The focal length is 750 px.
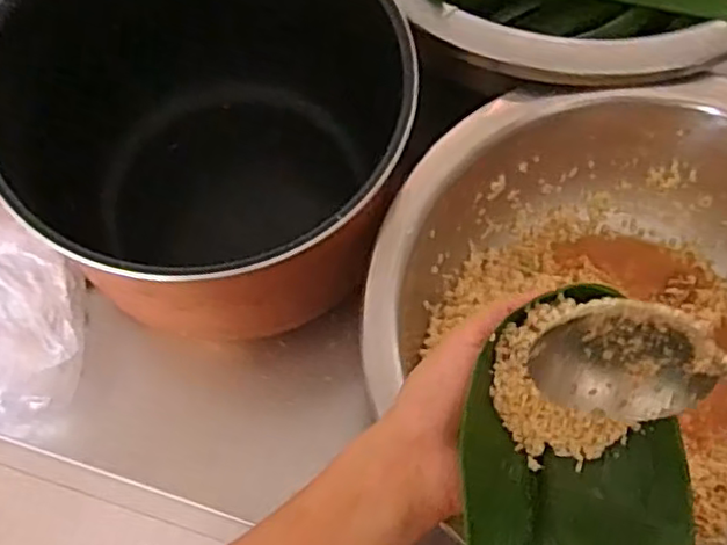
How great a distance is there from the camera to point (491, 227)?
19.84 inches

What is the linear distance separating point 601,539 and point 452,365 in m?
0.096

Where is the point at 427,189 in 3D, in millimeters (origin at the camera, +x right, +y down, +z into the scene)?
(38, -45, 442)

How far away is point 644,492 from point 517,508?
5.5 cm

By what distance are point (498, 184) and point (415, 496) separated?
241 mm

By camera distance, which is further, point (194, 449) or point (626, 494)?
point (194, 449)

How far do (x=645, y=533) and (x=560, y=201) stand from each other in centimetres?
28.1

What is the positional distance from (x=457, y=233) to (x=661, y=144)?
0.476ft

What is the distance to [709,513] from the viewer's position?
0.424 m

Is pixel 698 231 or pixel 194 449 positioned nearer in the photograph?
pixel 698 231

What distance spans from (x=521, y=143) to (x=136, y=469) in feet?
1.205

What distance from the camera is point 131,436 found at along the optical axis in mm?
561

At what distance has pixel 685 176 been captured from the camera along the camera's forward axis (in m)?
0.499

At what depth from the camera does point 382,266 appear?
421 millimetres

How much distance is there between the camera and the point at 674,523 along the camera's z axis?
0.282 m

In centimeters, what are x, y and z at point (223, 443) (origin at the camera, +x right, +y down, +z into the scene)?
(-11.5, 14.5, 61.5)

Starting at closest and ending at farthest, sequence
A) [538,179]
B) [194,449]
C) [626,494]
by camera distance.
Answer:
1. [626,494]
2. [538,179]
3. [194,449]

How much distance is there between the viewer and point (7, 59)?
0.455 metres

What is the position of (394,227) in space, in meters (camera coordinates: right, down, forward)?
(0.019, -0.022, 0.432)

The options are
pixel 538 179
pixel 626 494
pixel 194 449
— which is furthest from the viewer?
pixel 194 449

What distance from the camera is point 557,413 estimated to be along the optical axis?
32.9 cm

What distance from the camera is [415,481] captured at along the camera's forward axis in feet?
1.004
